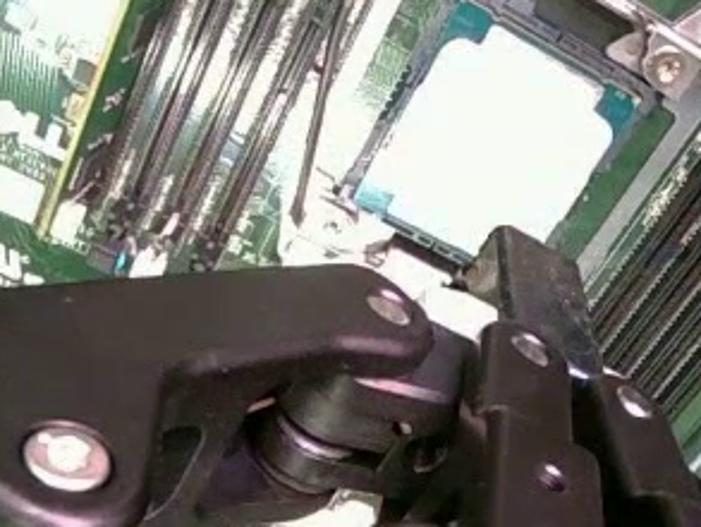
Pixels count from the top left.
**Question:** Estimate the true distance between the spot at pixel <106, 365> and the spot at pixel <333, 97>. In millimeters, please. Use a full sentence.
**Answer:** The distance of the spot at pixel <106, 365> from the spot at pixel <333, 97> is about 143 mm.

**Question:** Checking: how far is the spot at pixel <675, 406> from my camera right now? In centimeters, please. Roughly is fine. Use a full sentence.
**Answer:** The distance between the lens and the spot at pixel <675, 406> is 25 cm.

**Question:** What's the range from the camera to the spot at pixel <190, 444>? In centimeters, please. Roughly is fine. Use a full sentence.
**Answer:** The distance between the lens and the spot at pixel <190, 444> is 10 cm.

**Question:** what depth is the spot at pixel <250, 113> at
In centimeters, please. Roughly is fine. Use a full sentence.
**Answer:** From where the picture was taken, the spot at pixel <250, 113> is about 22 cm away.

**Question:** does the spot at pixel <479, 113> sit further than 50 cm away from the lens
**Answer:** no

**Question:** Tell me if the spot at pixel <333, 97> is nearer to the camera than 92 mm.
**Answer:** no

